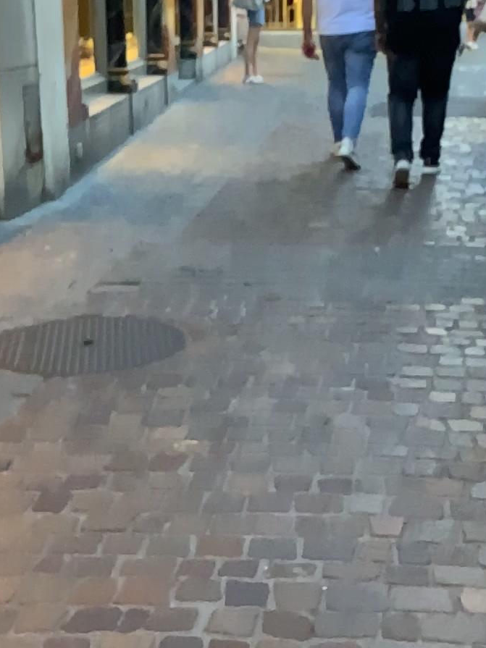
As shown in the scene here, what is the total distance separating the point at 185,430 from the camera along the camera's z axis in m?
3.27

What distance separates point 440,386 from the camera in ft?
11.7

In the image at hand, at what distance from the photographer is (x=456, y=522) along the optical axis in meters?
2.71

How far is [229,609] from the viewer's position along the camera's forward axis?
236cm

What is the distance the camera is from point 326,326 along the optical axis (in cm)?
422

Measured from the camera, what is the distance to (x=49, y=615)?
2.37 meters

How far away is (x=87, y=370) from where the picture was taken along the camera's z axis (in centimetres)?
380

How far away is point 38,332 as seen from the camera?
167 inches
